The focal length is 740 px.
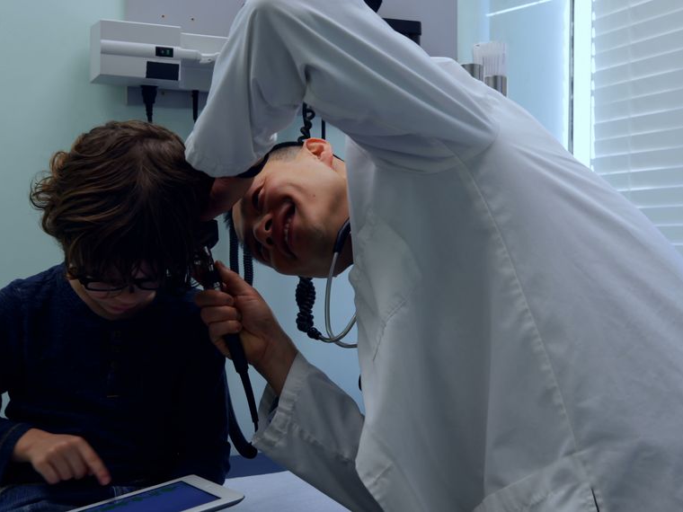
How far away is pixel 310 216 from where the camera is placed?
1202mm

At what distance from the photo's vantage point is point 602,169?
8.30 ft

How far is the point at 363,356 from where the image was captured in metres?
1.07

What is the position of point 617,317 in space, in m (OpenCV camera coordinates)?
(0.35, 0.08, 0.95)

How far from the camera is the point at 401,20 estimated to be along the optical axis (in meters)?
2.33

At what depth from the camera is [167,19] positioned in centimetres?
207

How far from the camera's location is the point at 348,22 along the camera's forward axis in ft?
2.62

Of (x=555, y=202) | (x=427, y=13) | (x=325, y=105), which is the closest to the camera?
(x=325, y=105)

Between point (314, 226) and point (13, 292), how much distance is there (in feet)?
1.81

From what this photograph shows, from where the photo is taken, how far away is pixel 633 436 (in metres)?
0.92

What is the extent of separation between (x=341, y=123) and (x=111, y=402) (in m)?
0.70

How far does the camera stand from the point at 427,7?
2423 mm

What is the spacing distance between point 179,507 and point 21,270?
1.13m

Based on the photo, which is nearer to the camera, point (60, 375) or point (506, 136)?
point (506, 136)

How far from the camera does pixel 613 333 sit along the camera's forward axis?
941 millimetres

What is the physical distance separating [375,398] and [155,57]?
1.29m

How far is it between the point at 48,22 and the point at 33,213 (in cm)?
52

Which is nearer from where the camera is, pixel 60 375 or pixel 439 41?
pixel 60 375

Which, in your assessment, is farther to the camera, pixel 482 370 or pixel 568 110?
pixel 568 110

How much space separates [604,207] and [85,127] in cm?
146

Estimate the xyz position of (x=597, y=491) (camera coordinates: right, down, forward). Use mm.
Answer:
(309, 286, 913)

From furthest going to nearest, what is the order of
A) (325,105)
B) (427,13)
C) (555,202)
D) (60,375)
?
(427,13) → (60,375) → (555,202) → (325,105)

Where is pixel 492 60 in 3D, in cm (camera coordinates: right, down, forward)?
(41, -54, 205)
